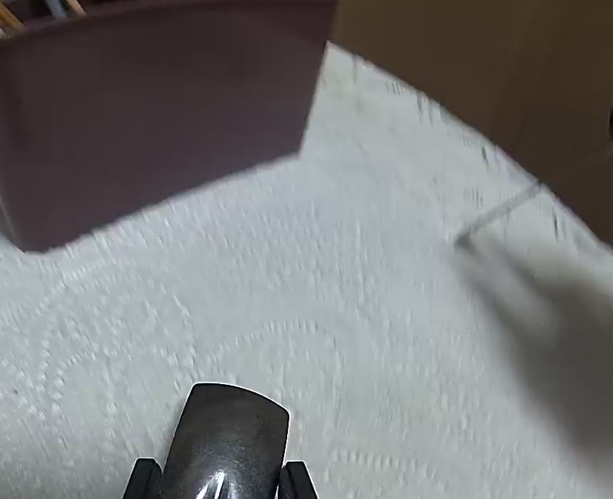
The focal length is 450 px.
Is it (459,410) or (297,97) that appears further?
(297,97)

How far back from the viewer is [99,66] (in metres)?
0.165

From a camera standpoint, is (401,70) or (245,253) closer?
(245,253)

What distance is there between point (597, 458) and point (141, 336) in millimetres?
231

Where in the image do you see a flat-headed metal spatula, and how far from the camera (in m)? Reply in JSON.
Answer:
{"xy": [228, 445], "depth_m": 0.129}

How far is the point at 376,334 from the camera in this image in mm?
202

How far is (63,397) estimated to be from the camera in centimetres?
15.0

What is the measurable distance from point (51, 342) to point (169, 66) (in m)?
0.135

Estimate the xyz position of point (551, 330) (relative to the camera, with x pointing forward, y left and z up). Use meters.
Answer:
(0.227, -0.141, -0.037)

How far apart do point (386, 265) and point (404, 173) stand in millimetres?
89

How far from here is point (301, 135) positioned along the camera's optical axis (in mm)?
293

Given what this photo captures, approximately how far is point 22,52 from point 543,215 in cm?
31.8

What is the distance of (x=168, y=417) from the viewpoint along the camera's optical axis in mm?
155

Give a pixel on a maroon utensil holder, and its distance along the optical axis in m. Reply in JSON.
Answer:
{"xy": [142, 108], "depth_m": 0.195}

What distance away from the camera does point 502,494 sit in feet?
0.509

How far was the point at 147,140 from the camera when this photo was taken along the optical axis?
0.208m

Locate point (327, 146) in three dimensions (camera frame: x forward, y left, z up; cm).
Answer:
(31.0, -1.6, 7.2)

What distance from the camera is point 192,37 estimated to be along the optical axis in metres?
0.189

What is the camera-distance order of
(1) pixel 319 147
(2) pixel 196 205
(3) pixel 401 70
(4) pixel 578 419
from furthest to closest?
(3) pixel 401 70
(1) pixel 319 147
(2) pixel 196 205
(4) pixel 578 419
